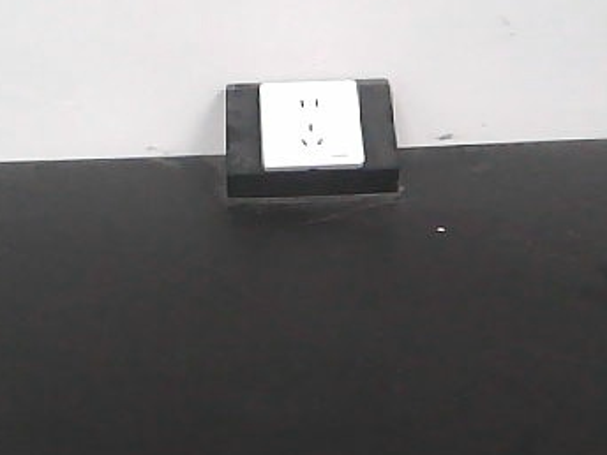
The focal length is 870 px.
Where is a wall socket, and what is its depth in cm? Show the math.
Position in the image: (311, 117)
Opposite edges: (262, 127), (361, 122)
Span in pixels = sqrt((361 - 262)^2 + (127 - 122)^2) = 99 px
True span ≈ 8.4 cm
Depth = focal length * true span / span in pixels = 870 * 8.4 / 99 = 73.8 cm
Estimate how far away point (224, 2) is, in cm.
73.1
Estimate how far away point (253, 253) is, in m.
0.668
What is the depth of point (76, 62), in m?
0.759
